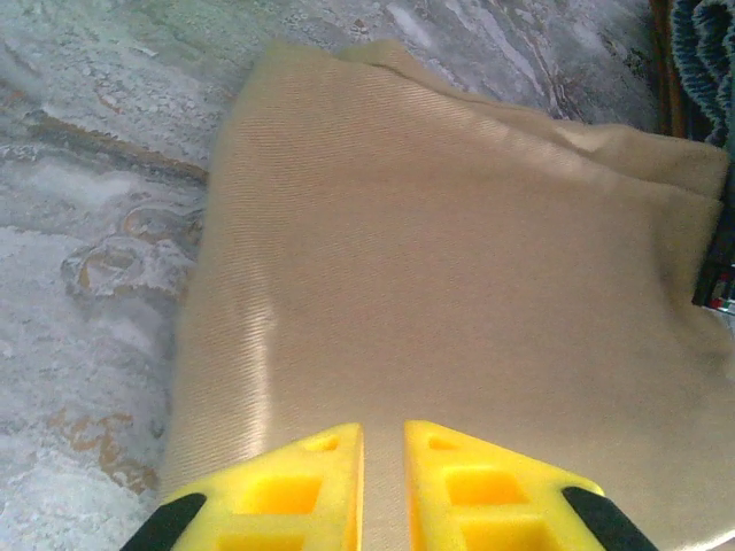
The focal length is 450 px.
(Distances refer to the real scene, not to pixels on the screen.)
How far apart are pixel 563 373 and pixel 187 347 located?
18.7 centimetres

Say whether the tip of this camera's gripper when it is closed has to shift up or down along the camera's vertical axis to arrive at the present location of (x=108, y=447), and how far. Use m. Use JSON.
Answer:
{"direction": "down", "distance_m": 0.030}

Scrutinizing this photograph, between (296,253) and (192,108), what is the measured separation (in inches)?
3.23

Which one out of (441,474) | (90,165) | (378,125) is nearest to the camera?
(441,474)

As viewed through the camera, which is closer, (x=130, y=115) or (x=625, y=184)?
(x=130, y=115)

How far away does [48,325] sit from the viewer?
0.552 feet

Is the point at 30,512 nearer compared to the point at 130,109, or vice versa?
the point at 30,512

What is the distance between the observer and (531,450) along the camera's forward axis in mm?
221

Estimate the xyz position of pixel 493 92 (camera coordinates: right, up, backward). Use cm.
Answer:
(7.5, 11.5, -28.0)

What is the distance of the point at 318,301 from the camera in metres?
0.199

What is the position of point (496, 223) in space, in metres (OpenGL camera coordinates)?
(0.067, 0.029, -0.243)

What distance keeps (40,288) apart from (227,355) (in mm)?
74

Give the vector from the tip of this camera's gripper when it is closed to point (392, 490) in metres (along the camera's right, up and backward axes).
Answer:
(0.007, -0.058, -0.101)

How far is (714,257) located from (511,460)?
241 millimetres

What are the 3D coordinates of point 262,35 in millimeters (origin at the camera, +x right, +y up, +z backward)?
(-55, 121, -223)

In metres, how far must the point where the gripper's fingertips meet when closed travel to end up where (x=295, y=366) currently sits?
0.102

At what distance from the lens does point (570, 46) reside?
318mm

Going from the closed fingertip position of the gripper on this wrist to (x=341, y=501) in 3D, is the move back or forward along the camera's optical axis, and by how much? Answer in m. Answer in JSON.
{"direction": "back", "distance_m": 0.032}

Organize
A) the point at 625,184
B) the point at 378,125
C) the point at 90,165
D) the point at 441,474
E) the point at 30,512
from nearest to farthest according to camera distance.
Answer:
the point at 441,474, the point at 30,512, the point at 90,165, the point at 378,125, the point at 625,184

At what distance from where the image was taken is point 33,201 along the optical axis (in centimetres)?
17.3

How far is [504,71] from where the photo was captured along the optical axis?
0.287 meters

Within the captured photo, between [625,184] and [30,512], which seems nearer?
[30,512]

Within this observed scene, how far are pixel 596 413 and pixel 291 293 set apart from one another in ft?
0.575

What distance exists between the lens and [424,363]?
213mm

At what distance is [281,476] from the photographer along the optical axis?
7.0 centimetres

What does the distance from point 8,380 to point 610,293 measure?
0.292 meters

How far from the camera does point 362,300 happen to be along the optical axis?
0.207 m
